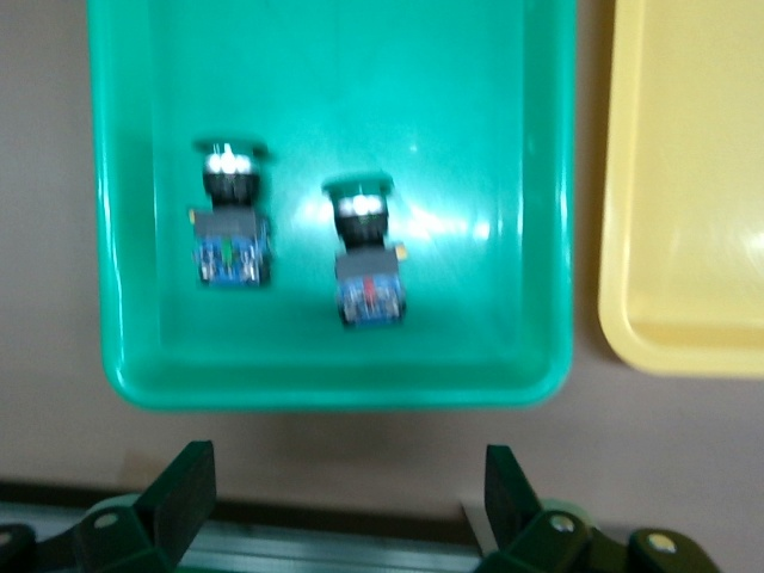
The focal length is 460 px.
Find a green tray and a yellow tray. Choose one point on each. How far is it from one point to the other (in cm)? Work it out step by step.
Green tray: pixel (442, 94), depth ≈ 26.3 cm
Yellow tray: pixel (683, 233), depth ≈ 26.9 cm
Gap across the image ≈ 16.2 cm
Depth gap = 26.9 − 26.3 = 0.6 cm
Distance = √(gap across the image² + depth gap²) = √(16.2² + 0.6²) = 16.2 cm
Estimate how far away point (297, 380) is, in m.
0.258
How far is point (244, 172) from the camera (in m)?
0.240
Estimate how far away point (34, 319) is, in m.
0.267
